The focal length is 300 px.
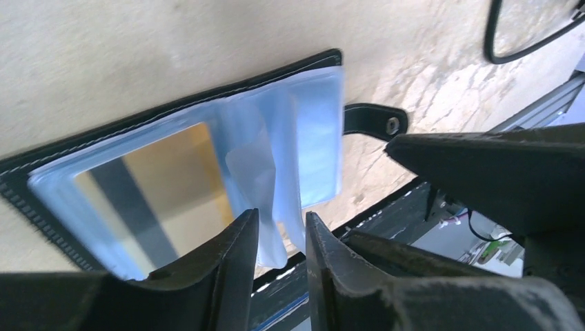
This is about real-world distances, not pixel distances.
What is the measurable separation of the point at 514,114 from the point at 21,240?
1.729ft

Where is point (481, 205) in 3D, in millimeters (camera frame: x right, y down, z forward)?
(83, 17, 133)

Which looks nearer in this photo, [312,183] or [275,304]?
[312,183]

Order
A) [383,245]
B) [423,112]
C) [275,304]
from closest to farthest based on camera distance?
[383,245] → [423,112] → [275,304]

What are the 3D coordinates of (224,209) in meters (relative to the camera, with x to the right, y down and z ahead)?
(-0.040, 0.023, 0.165)

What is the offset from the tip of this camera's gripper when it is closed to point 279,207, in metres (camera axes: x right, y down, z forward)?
(-0.003, 0.000, 0.035)

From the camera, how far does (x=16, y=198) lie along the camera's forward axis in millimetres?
110

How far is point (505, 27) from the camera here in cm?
25.6

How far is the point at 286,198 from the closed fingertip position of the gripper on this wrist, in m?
0.03

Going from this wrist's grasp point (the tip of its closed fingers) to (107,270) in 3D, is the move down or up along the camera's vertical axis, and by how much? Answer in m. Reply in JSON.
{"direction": "down", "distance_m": 0.026}

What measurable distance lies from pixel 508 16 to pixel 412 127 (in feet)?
0.40

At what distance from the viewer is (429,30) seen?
0.656 feet

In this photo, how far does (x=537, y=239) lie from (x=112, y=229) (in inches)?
7.45

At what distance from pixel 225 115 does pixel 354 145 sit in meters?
0.12

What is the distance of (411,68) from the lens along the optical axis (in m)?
0.21

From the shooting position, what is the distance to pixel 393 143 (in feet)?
0.43

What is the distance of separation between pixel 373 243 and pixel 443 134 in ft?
0.20

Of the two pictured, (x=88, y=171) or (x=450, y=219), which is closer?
(x=88, y=171)

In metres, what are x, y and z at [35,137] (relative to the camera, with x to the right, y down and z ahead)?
(-0.094, -0.011, 0.105)

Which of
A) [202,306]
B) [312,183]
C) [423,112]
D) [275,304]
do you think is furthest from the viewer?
[275,304]

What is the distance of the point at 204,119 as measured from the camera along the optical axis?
0.425 feet

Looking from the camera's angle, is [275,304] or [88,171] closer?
[88,171]

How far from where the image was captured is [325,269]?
7.7 centimetres

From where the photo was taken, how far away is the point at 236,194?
0.530 ft

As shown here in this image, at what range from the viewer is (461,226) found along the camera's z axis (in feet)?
1.72

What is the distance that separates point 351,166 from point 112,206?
166 mm

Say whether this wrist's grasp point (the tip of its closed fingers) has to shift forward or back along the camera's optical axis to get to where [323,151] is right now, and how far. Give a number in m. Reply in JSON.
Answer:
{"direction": "forward", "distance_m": 0.029}
